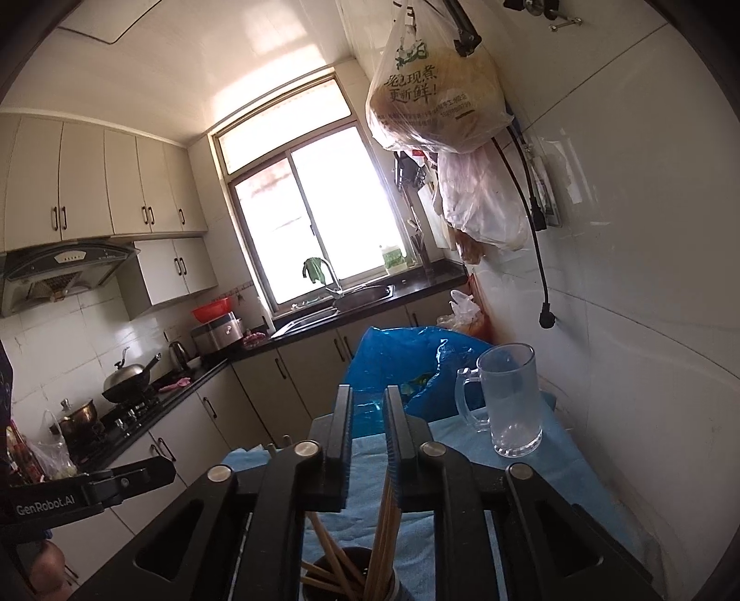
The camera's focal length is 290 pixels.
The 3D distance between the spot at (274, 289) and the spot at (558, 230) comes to 2.06 metres.
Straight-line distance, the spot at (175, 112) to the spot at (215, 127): 0.48 metres.
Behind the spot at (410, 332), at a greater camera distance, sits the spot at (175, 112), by 0.52 metres.
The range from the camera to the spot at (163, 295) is 1.45 metres.
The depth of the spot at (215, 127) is 1.74 metres.
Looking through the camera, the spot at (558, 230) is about 0.38 metres away.
